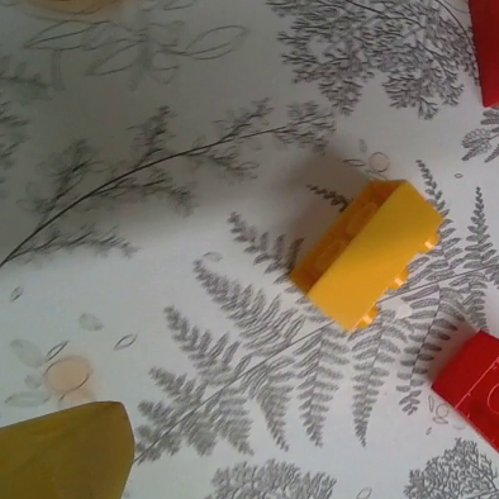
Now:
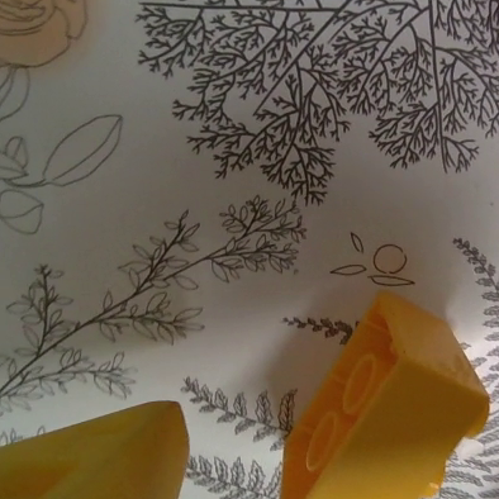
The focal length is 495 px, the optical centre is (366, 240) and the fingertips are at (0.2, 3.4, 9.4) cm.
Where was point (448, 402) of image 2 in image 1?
[420, 211]
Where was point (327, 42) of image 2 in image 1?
[371, 27]
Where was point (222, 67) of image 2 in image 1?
[312, 21]
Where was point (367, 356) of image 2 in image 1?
[367, 205]
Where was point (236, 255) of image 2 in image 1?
[290, 134]
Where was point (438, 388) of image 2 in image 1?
[417, 204]
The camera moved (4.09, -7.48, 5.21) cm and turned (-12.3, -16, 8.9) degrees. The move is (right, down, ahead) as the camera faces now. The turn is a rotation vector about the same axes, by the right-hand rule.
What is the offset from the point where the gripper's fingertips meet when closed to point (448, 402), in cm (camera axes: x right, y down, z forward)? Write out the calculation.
Match in image 1: (420, 211)
Lens distortion: small
Corrected for the turn = (420, 211) rotated by (12.3, 16, -8.9) degrees = (559, 74)
Shift in y = 74 − 402 = -328 px
Pixels from centre = 74 − 240 = -166 px
Depth = (focal length × move down − pixels from centre × move ahead) / shift = (495 × (-7.48) − (-166) × 5.21) / (-328) = (-3702.6 − (-864.86)) / (-328) = -2837.74 / (-328) = 8.7 cm
Right of the camera = (x − centre x) × depth / focal length = (448 − 366) × 8.7 / 495 = 1.4 cm
Down from the camera = (y − centre y) × depth / focal length = (402 − 240) × 8.7 / 495 = 2.8 cm
From the fingertips = (right, down, depth) − fingertips = (1.4, 2.8, 8.7) − (0.2, 3.4, 9.4) = (1.2, -0.6, -0.7) cm
If I closed now, would that point be between the fingertips? yes
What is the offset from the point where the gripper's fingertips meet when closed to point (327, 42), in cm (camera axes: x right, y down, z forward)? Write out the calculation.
Match in image 1: (371, 27)
Lens distortion: small
Corrected for the turn = (371, 27) rotated by (12.3, 16, -8.9) degrees = (475, -135)
Shift in y = -135 − 42 = -177 px
Pixels from centre = -135 − 240 = -375 px
Depth = (focal length × move down − pixels from centre × move ahead) / shift = (495 × (-7.48) − (-375) × 5.21) / (-177) = (-3702.6 − (-1953.75)) / (-177) = -1748.85 / (-177) = 9.9 cm
Right of the camera = (x − centre x) × depth / focal length = (327 − 366) × 9.9 / 495 = -0.8 cm
Down from the camera = (y − centre y) × depth / focal length = (42 − 240) × 9.9 / 495 = -4.0 cm
From the fingertips = (right, down, depth) − fingertips = (-0.8, -4.0, 9.9) − (0.2, 3.4, 9.4) = (-1.0, -7.4, 0.5) cm
If I closed now, would that point be between the fingertips? no
